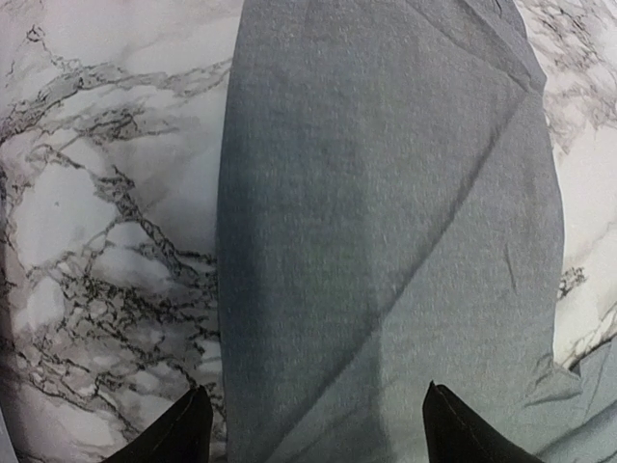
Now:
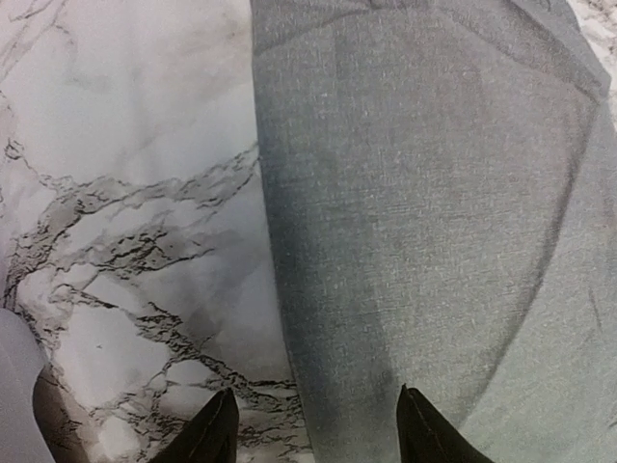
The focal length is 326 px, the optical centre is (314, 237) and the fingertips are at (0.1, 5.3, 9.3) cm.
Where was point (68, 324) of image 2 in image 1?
[36, 181]
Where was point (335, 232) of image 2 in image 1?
[275, 130]
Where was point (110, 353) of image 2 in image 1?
[64, 211]
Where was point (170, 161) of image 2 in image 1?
[163, 60]
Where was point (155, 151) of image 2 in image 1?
[153, 51]
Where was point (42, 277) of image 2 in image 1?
[27, 138]
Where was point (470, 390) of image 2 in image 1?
[377, 307]
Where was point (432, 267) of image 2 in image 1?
[350, 175]
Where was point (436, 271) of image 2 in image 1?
[353, 180]
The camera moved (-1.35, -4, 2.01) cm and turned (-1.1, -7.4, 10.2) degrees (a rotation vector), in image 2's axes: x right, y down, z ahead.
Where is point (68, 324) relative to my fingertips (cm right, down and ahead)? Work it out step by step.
In image 1: (36, 181)
Lens distortion: too large to triangulate
Depth ~ 10.0 cm
Right of the camera ~ -9.7 cm
Down from the camera ~ 3.4 cm
From the fingertips = (right, down, depth) - fingertips = (-9.7, 3.4, 10.0) - (0.1, 5.3, 9.3) = (-9.8, -1.9, 0.7) cm
Would closing now pinch that exact spot? no
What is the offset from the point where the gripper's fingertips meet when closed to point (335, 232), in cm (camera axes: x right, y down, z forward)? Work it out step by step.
In image 1: (275, 130)
Lens distortion: small
With the camera's turn undone = (275, 130) rotated by (1.1, 7.4, -10.2) degrees = (298, 129)
Disparity in y = 129 - 232 = -103 px
Pixels from centre = 129 - 237 = -108 px
Depth = (focal length * move down - pixels from centre * move ahead) / disparity = (326 * (-4) - (-108) * 2.01) / (-103) = (-1304 - (-217.08)) / (-103) = -1086.92 / (-103) = 10.6 cm
Right of the camera = (x - centre x) * depth / focal length = (335 - 314) * 10.6 / 326 = 0.7 cm
Down from the camera = (y - centre y) * depth / focal length = (232 - 237) * 10.6 / 326 = -0.2 cm
From the fingertips = (right, down, depth) - fingertips = (0.7, -0.2, 10.6) - (0.1, 5.3, 9.3) = (0.6, -5.5, 1.3) cm
Would closing now pinch that exact spot? no
